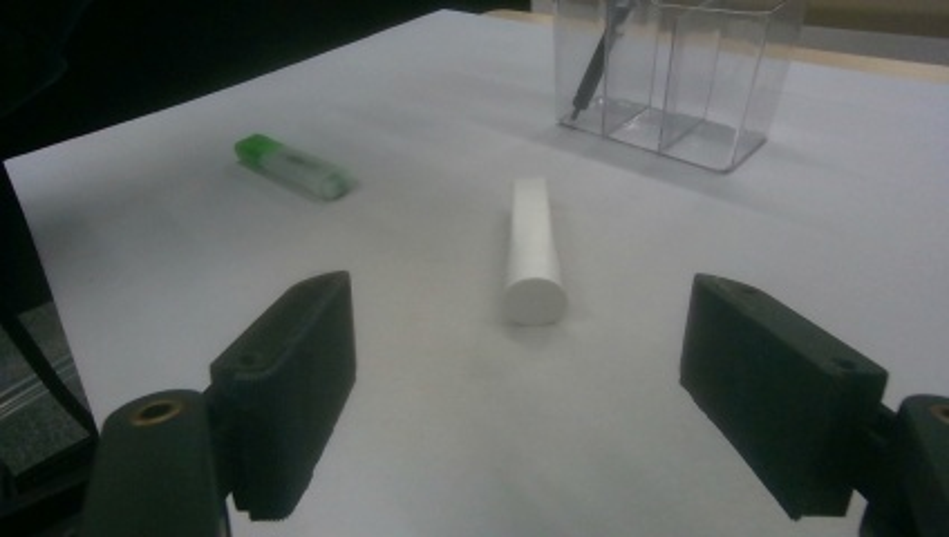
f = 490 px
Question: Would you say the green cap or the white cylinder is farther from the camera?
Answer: the green cap

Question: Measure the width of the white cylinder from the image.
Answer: 2.0 centimetres

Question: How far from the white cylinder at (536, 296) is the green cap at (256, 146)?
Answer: 25.9 centimetres

